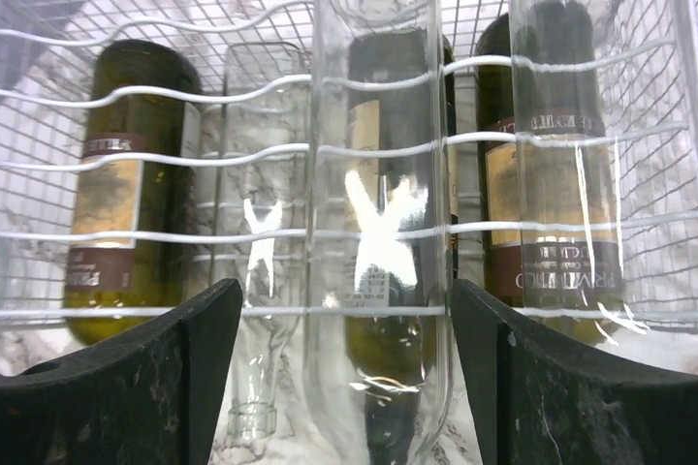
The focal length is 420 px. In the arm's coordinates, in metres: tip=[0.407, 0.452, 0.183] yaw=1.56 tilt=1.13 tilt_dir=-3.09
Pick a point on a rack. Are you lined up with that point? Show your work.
Rack: at (669, 41)
Spot straight below the gripper: (372, 305)
Offset right in the image ≈ 0.140 m
Offset up in the image ≈ 0.110 m
Image right, in the arm's axes = (cos(yaw), sin(yaw)) = (cos(1.56), sin(1.56)) = (0.011, 1.000)
Image up, in the arm's axes = (-sin(yaw), cos(yaw)) = (-1.000, 0.011)
Move = offset right · image right + offset up · image up = 0.140 · (0.011, 1.000) + 0.110 · (-1.000, 0.011) = (-0.108, 0.141) m
Goal = tip + move = (0.407, 0.452) + (-0.108, 0.141) = (0.299, 0.593) m
Length of the move = √((-0.108)² + 0.141²) = 0.178 m
Lined up (within 0.02 m)? 0.178 ≥ 0.02, so no
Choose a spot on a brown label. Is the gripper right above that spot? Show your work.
Brown label: at (107, 201)
Spot straight below the gripper: (372, 305)
Offset right in the image ≈ -0.165 m
Offset up in the image ≈ 0.068 m
Image right, in the arm's axes = (cos(yaw), sin(yaw)) = (cos(1.56), sin(1.56)) = (0.011, 1.000)
Image up, in the arm's axes = (-sin(yaw), cos(yaw)) = (-1.000, 0.011)
Move = offset right · image right + offset up · image up = -0.165 · (0.011, 1.000) + 0.068 · (-1.000, 0.011) = (-0.070, -0.164) m
Goal = tip + move = (0.407, 0.452) + (-0.070, -0.164) = (0.337, 0.288) m
Length of the move = √((-0.070)² + (-0.164)²) = 0.178 m
Lined up (within 0.02 m)? 0.178 ≥ 0.02, so no
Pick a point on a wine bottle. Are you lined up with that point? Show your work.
Wine bottle: at (392, 53)
Spot straight below the gripper: (372, 305)
Offset right in the image ≈ 0.016 m
Offset up in the image ≈ 0.138 m
Image right, in the arm's axes = (cos(yaw), sin(yaw)) = (cos(1.56), sin(1.56)) = (0.011, 1.000)
Image up, in the arm's axes = (-sin(yaw), cos(yaw)) = (-1.000, 0.011)
Move = offset right · image right + offset up · image up = 0.016 · (0.011, 1.000) + 0.138 · (-1.000, 0.011) = (-0.138, 0.018) m
Goal = tip + move = (0.407, 0.452) + (-0.138, 0.018) = (0.269, 0.470) m
Length of the move = √((-0.138)² + 0.018²) = 0.139 m
Lined up (within 0.02 m)? 0.139 ≥ 0.02, so no
